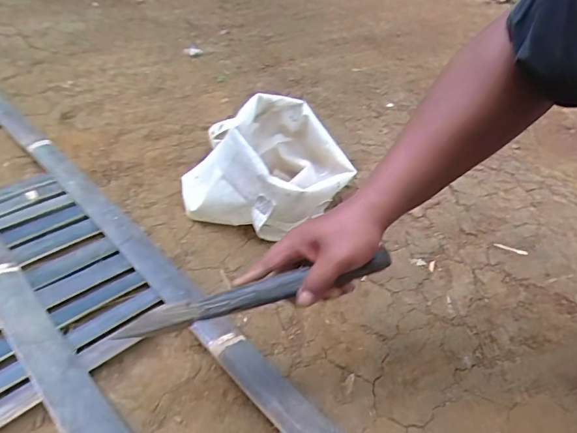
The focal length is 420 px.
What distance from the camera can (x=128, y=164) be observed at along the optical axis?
780 mm

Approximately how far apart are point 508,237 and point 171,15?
1.19 meters

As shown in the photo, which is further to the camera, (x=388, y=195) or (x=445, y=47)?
(x=445, y=47)

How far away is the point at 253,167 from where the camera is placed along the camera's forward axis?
0.55 meters

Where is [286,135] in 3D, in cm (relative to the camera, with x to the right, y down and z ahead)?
(-0.3, -14.1, 73.0)

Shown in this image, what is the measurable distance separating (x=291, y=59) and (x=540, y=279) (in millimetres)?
840

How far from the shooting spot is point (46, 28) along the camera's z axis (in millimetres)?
1137

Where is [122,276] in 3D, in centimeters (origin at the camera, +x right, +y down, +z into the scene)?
(-22.5, 8.1, 56.3)

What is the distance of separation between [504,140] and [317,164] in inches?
13.87

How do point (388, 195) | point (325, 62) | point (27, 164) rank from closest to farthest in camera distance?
point (388, 195), point (27, 164), point (325, 62)

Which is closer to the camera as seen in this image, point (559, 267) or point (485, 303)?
point (485, 303)

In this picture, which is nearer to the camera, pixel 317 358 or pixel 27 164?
pixel 317 358

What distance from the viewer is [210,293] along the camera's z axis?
56.9cm

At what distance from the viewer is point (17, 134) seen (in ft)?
2.56

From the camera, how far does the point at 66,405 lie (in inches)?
16.42

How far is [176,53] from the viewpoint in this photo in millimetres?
1147

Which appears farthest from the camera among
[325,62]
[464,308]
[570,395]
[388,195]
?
[325,62]

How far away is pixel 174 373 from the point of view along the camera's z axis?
1.601ft

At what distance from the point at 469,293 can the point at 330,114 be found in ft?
1.75

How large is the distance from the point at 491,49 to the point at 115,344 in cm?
49.5

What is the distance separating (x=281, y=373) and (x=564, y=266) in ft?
1.55

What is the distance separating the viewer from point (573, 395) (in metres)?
0.49

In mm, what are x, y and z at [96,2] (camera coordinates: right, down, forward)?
(-617, -685, 1337)
